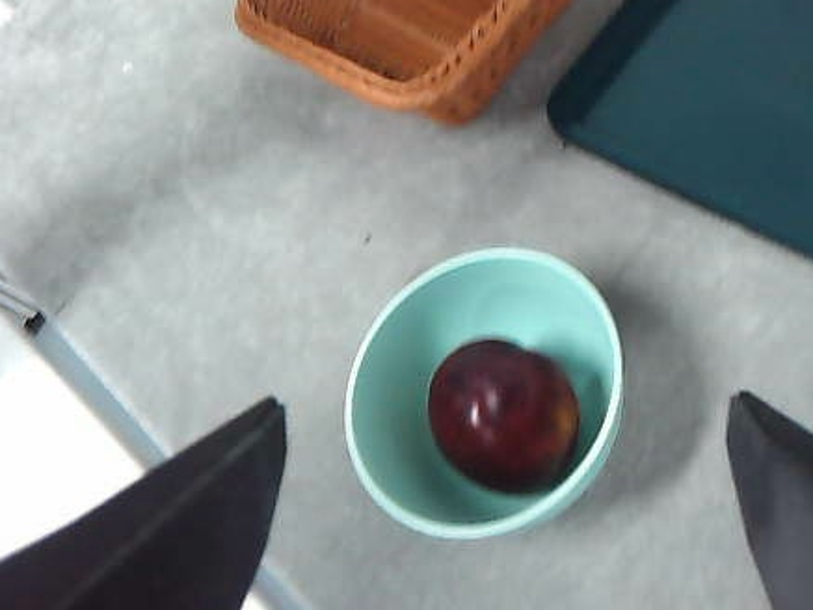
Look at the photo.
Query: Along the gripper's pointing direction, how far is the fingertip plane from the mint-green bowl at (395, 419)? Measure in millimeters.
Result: 203
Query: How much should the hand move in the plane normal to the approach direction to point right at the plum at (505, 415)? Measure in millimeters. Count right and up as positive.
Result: -1, -113
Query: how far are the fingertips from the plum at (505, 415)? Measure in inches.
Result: 7.9
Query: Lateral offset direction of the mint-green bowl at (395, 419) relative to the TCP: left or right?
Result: left
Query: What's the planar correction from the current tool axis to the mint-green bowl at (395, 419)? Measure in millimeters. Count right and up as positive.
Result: -48, -139
